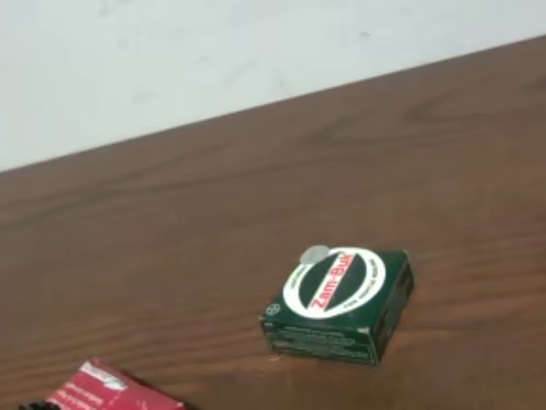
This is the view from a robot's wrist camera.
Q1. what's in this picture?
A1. a small green zam-buk box sits on a brown wood-grain surface, with part of a red box at the bottom left and a whitish area behind.

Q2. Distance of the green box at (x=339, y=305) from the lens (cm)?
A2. 31.1 centimetres

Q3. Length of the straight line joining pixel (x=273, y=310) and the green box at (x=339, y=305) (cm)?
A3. 3.7 centimetres

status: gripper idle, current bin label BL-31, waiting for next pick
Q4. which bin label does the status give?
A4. the current bin label is BL-31.

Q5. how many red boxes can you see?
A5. just one, partly in view

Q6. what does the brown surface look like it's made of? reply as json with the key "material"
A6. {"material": "wood"}

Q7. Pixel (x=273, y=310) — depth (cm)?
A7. 32.7 centimetres

